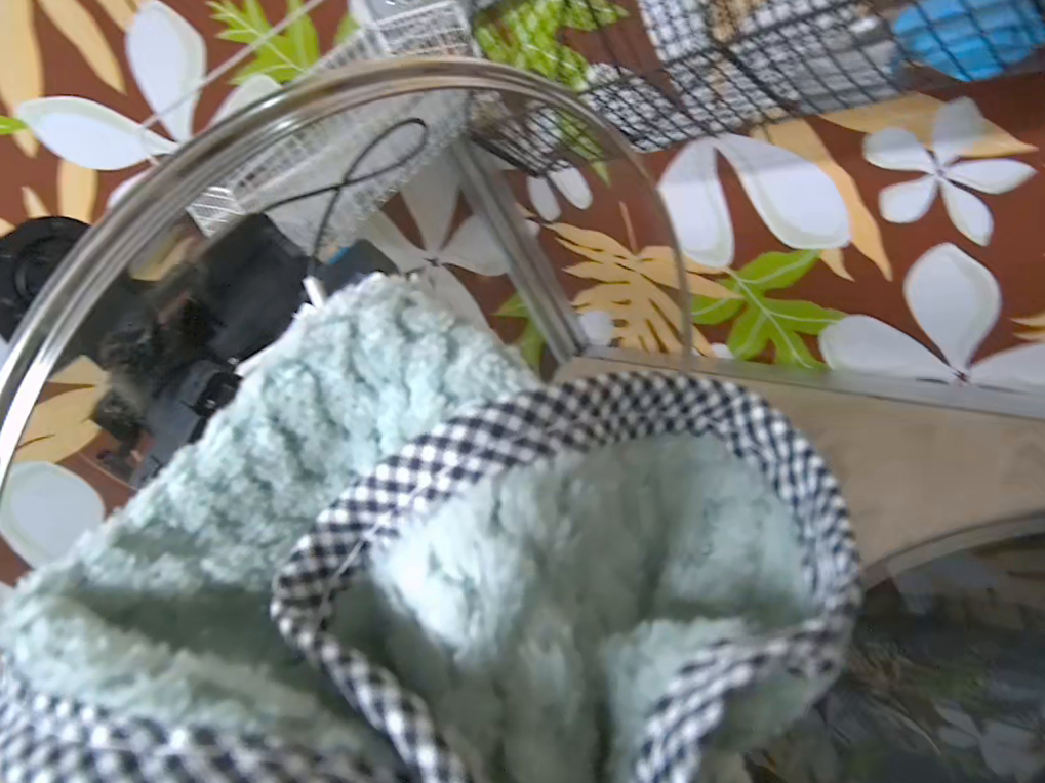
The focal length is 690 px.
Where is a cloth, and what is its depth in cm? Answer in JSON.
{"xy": [419, 651], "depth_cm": 8.2}
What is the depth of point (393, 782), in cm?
7.3
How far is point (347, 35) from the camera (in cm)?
71.5
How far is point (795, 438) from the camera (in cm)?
9.0
